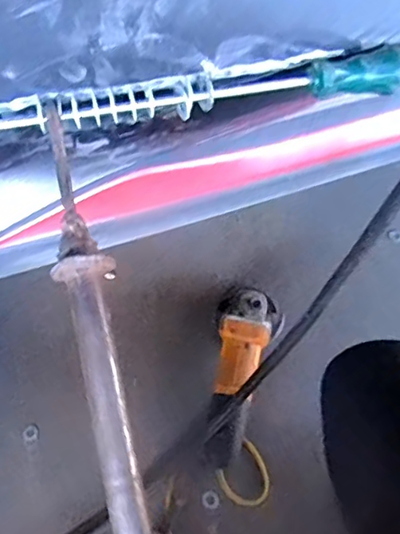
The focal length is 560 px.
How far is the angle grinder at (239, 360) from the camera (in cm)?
83.1
